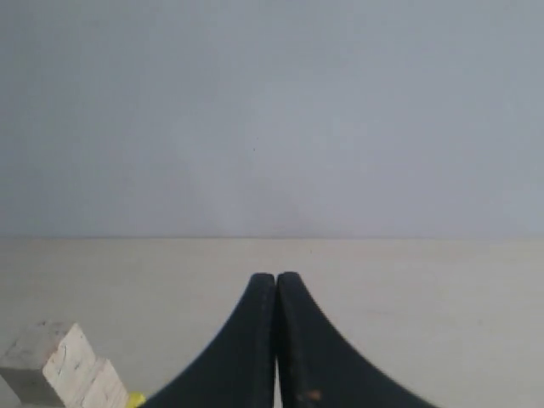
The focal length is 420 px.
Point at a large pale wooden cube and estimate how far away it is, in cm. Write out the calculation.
Position in the image: (48, 365)
Opposite edges: (20, 336), (80, 392)
Apparent span = sqrt((80 - 20)^2 + (392 - 336)^2) = 82 px
Real span ≈ 5.9 cm
Distance = focal length * real span / apparent span = 420 * 5.9 / 82 = 30.2 cm
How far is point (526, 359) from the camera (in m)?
0.446
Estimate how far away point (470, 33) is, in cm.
44.5
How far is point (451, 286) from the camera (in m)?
0.545
